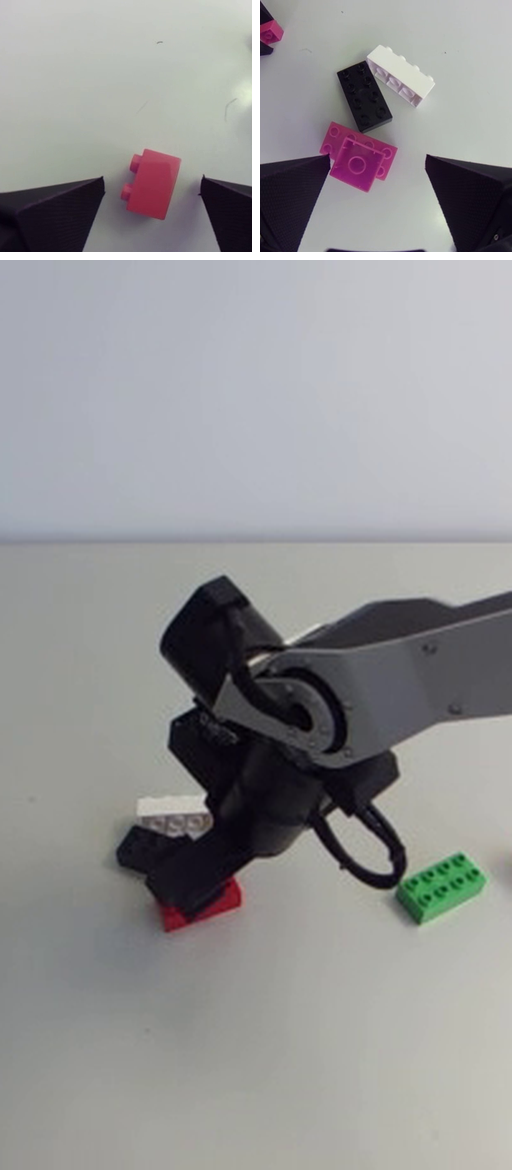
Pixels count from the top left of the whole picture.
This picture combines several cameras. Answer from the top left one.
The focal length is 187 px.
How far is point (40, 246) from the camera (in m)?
0.05
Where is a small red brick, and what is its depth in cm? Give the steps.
Position in the image: (153, 184)
Opposite edges: (140, 214), (158, 152)
Size in the image = sqrt((158 - 140)**2 + (214 - 152)**2) = 65 px
Actual size ~ 3.1 cm
Distance = focal length * actual size / size in the image = 187 * 3.1 / 65 = 8.9 cm
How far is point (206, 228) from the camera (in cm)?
10.9
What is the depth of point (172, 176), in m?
0.09
